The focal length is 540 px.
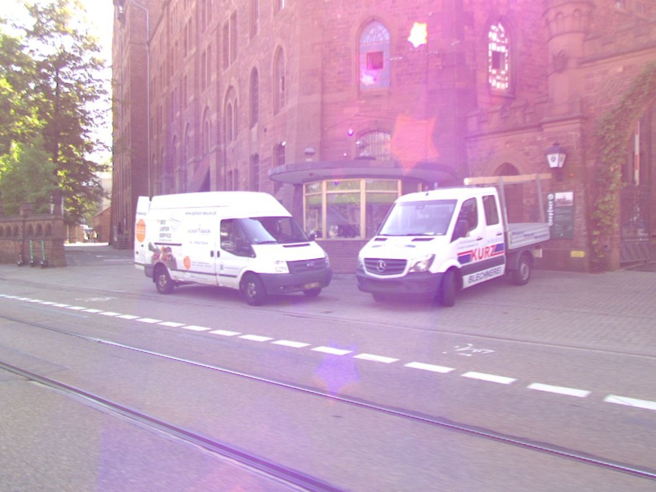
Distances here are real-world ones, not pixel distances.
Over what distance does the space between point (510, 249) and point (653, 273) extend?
4395 mm

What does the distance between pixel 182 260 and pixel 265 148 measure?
33.6 ft

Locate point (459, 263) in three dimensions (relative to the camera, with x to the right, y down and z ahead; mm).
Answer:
(2589, 343, 10780)

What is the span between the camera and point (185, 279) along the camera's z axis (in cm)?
1334

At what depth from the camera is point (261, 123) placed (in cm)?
2278

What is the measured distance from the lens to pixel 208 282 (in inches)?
500

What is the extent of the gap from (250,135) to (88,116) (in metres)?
23.3

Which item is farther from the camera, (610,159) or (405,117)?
(405,117)

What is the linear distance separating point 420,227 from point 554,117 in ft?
21.1

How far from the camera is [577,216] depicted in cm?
1453

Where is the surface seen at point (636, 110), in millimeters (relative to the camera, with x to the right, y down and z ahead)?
(7752, -3308, 13717)

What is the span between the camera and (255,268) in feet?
37.6

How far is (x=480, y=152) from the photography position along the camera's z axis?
56.1 feet

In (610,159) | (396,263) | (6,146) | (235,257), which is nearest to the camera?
(396,263)

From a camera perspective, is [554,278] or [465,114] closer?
[554,278]

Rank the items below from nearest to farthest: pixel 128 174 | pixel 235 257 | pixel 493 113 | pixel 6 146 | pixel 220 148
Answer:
1. pixel 235 257
2. pixel 493 113
3. pixel 220 148
4. pixel 6 146
5. pixel 128 174

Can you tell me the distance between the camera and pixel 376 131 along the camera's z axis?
18424 mm

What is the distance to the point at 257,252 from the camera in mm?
11434

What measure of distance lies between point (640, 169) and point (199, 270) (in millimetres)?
13080

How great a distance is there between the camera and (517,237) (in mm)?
12626

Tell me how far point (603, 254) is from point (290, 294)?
338 inches

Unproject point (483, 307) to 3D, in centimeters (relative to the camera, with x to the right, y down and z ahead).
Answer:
(301, 116, 1064)

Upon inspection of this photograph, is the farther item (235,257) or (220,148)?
(220,148)
